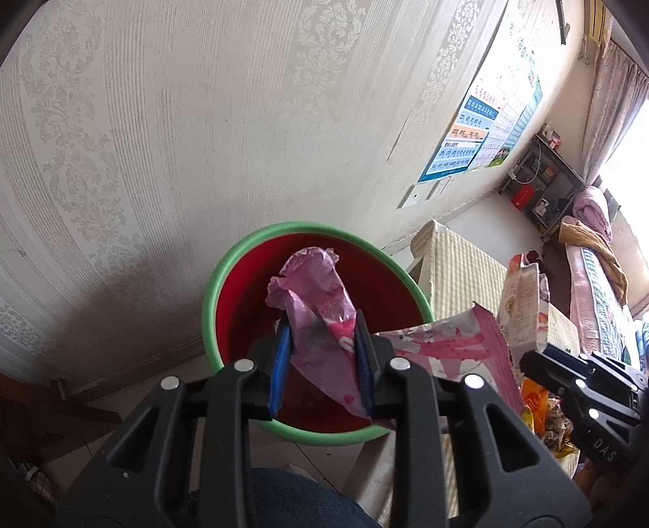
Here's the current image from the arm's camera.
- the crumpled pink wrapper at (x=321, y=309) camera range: 11.0 centimeters
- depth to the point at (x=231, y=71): 17.3 centimeters
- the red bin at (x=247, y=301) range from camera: 33.0 centimeters
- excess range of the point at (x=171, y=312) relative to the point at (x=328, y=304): 28.5 centimeters
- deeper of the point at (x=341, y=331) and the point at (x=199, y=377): the point at (x=199, y=377)
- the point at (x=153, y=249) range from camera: 27.2 centimeters
